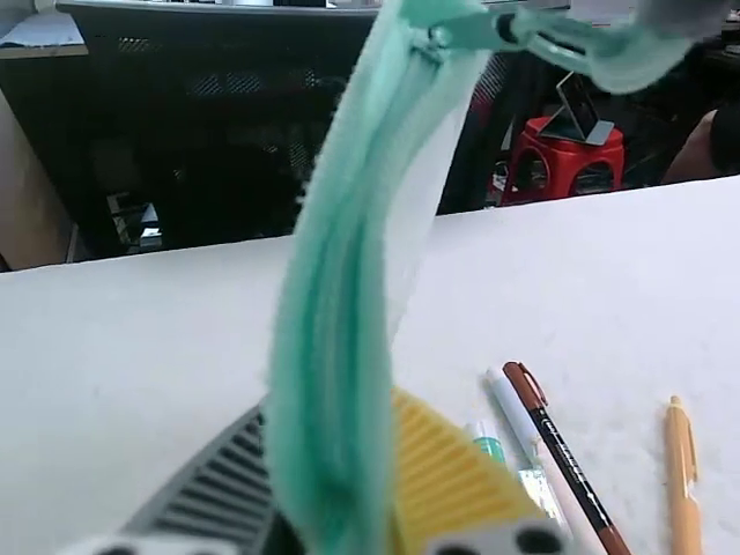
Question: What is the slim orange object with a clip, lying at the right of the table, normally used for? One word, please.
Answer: Writing

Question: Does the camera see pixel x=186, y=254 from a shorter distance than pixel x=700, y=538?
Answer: nope

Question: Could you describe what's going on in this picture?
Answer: A gripper with grey and yellow ridged fingers is close to a soft teal item with a zipper, held up in front of the camera over a white tabletop. Several pens and markers lie on the right side of the table. Behind it are a dark perforated panel and a red plastic stool with a device on top.

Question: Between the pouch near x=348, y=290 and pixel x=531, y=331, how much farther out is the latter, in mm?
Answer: 289 mm.

